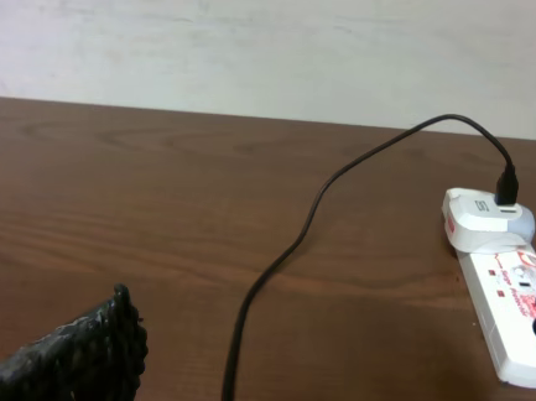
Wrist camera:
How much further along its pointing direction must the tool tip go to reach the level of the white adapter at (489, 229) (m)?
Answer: 0.207
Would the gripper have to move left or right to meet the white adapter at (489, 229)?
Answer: right
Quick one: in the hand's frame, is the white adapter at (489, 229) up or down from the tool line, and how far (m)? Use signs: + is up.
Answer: -0.103
